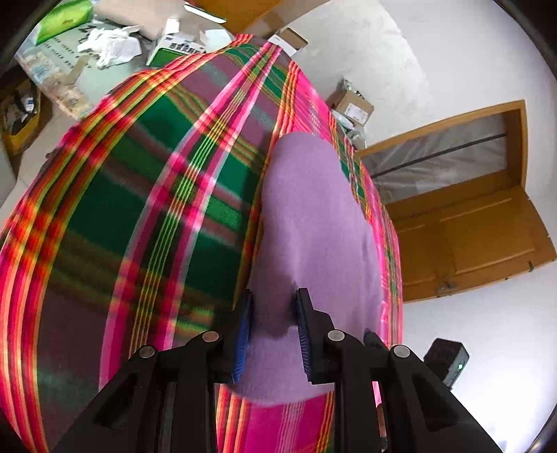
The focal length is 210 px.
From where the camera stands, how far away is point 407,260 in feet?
4.841

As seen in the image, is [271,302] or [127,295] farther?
[271,302]

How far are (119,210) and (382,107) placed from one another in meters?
1.361

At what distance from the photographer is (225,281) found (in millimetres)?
131

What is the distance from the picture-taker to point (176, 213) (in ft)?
0.375

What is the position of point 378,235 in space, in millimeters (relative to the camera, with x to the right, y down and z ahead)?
(228, -9, 450)

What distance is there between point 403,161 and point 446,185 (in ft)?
1.815

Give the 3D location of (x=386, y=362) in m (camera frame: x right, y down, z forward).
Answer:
(0.042, 0.047, 0.065)

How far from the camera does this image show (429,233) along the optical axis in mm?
1460

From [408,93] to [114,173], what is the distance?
1.379m

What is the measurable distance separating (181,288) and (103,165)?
82 millimetres

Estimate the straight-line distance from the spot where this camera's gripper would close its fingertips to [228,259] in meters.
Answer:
0.039

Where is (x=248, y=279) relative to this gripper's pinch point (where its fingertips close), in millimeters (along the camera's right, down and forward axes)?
(-20, -7, 15)

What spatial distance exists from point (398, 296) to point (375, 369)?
0.564 meters

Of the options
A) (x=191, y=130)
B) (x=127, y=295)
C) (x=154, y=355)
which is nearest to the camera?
(x=154, y=355)

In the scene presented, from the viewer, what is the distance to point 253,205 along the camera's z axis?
165mm

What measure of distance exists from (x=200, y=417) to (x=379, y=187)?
207.9cm

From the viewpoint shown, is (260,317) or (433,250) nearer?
(260,317)

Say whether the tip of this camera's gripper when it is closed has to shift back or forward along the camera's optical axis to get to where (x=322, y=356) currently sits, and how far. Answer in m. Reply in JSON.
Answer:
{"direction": "back", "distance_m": 0.057}

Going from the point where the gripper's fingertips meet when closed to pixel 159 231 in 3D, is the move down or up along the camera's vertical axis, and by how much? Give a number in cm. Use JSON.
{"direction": "up", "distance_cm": 3.9}

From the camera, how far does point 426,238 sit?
1.453 m

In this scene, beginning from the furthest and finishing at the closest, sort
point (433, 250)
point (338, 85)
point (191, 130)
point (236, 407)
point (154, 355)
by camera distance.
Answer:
point (433, 250) → point (338, 85) → point (191, 130) → point (236, 407) → point (154, 355)

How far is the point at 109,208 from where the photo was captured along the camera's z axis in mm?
83

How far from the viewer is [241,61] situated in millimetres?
204

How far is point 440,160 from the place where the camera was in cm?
135.5

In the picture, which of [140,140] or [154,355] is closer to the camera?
[154,355]

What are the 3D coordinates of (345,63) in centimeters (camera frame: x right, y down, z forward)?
(36.2, -94.1, 82.4)
